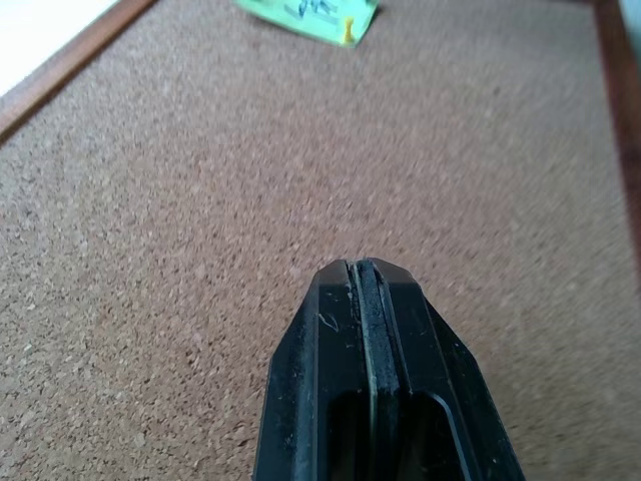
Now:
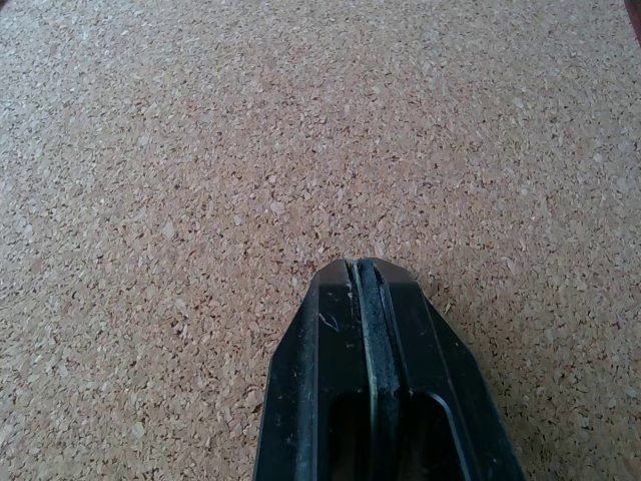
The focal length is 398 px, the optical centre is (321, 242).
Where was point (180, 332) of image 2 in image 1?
[192, 362]
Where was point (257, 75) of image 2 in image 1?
[301, 153]
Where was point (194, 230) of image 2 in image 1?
[222, 276]
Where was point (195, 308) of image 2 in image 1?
[209, 343]
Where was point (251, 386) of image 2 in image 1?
[242, 422]
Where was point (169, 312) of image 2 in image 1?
[186, 342]
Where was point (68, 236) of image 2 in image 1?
[115, 259]
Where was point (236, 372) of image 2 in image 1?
[232, 407]
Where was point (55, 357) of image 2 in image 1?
[83, 360]
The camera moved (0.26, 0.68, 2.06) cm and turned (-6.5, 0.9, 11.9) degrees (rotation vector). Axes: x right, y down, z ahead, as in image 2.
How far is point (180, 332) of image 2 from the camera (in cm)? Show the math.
Match in image 1: (192, 362)
Lens distortion: small
With the camera's turn undone = (192, 362) rotated by (6.5, -0.9, -11.9) degrees = (211, 339)
Disparity in x = 211 - 180 = 31 px
Pixels from centre = 211 - 321 = -110 px
Depth = (focal length * move right - pixels from centre * move ahead) / disparity = (398 * 0.26 - (-110) * 2.06) / 31 = (103.48 - (-226.6)) / 31 = 330.08 / 31 = 10.6 cm
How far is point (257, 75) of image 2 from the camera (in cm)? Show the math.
Match in image 1: (301, 153)
Lens distortion: small
With the camera's turn undone = (301, 153) rotated by (6.5, -0.9, -11.9) degrees = (271, 111)
Disparity in y = 111 - 75 = 36 px
Pixels from centre = 111 - 242 = -131 px
Depth = (focal length * move down - pixels from centre * move ahead) / disparity = (398 * 0.68 - (-131) * 2.06) / 36 = (270.64 - (-269.86)) / 36 = 540.5 / 36 = 15.0 cm
